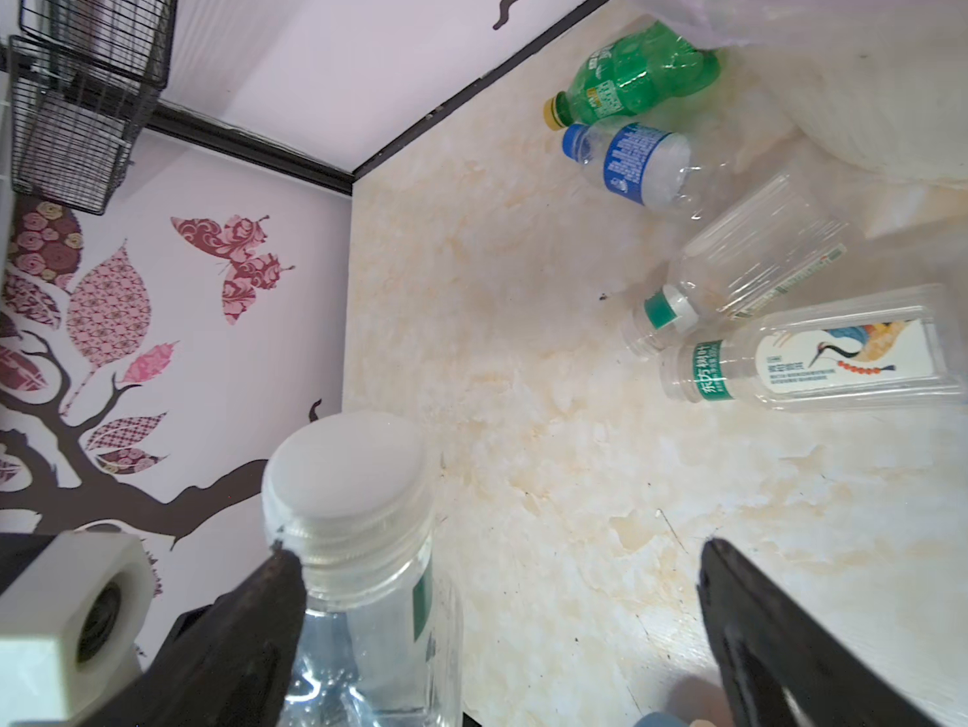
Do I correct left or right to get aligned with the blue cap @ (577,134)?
Right
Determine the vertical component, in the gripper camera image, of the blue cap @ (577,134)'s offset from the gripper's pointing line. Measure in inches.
Up 1.7 inches
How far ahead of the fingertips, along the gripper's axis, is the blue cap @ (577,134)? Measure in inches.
14.6 inches
